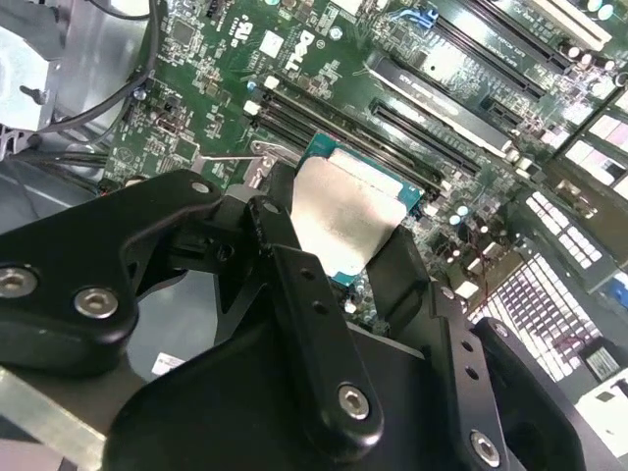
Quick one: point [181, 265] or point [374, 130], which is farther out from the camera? Point [374, 130]
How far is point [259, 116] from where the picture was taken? About 27.2 cm
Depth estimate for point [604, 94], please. About 25.7 cm
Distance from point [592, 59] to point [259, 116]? About 21.9 cm
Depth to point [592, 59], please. About 24.4 cm
